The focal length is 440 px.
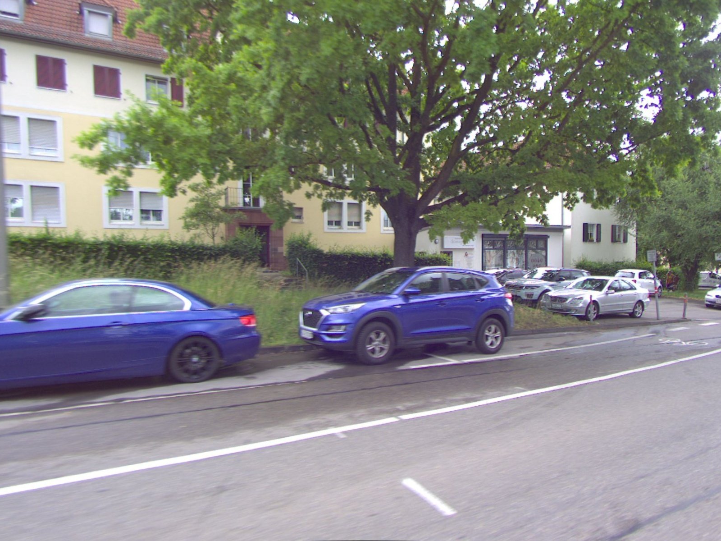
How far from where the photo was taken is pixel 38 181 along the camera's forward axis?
19.6 metres

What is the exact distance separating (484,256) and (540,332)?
17.4m

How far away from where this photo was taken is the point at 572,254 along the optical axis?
1269 inches

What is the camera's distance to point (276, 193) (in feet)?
36.7

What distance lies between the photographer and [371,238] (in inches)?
1083

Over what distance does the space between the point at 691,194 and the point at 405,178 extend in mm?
22694

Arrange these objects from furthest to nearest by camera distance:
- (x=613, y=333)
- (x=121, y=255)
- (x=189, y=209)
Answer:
(x=189, y=209), (x=121, y=255), (x=613, y=333)

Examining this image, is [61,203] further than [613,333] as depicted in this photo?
Yes

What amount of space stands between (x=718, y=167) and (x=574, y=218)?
30.2 ft

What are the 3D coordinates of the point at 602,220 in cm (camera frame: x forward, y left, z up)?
(3424, -1883, 376)

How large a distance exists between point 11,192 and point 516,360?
856 inches

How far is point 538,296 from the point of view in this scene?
13447 mm

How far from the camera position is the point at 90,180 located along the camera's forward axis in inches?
808

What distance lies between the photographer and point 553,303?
14.9 m

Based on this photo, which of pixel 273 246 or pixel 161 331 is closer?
pixel 161 331

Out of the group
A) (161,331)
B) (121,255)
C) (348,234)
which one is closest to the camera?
(161,331)

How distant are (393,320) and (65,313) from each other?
15.3ft

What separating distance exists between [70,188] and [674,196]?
105ft

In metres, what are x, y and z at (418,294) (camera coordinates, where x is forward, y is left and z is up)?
(7.92, -1.05, -0.41)

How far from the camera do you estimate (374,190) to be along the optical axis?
17094 mm

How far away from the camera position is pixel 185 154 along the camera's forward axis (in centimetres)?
967

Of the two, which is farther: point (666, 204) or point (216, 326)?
point (666, 204)

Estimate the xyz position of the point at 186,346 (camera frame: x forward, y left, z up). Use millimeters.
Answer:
(5969, 2330, -982)
